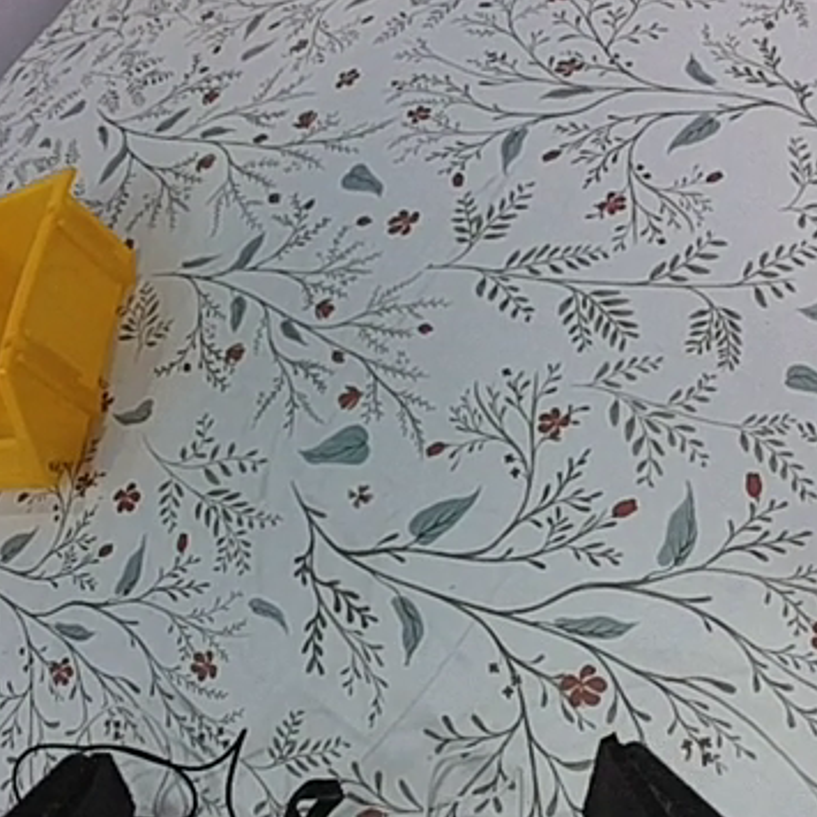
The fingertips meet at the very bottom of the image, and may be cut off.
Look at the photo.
would 20 inches of forward travel leave the gripper short of the table cover at (592, 373)
A: No
B: Yes

A: No

I need to center on the table cover at (592, 373). Shift left or right?
A: right
B: left

A: right

